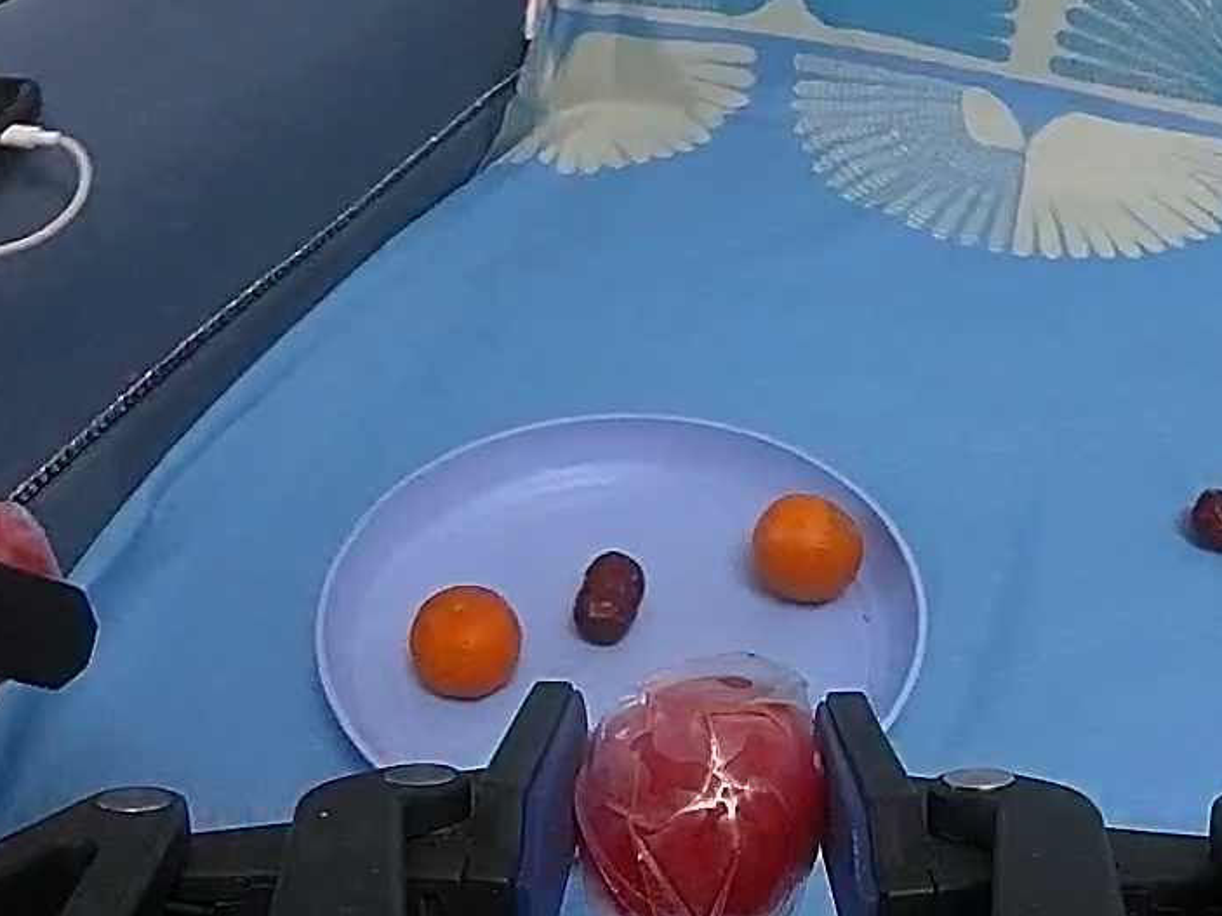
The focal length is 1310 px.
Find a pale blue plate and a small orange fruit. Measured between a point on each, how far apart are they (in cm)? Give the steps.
Pale blue plate: pixel (515, 515), depth ~ 47.7 cm
Small orange fruit: pixel (466, 633), depth ~ 40.4 cm
Difference in the image plane ~ 3.3 cm
Depth difference = 47.7 - 40.4 = 7.3 cm
Straight-line distance = sqrt(difference in the image plane**2 + depth difference**2) = sqrt(3.3**2 + 7.3**2) = 8.0 cm
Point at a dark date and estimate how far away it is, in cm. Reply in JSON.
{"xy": [611, 595], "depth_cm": 42.9}
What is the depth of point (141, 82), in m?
0.50
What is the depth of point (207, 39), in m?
0.54
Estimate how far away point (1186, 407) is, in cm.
53.6
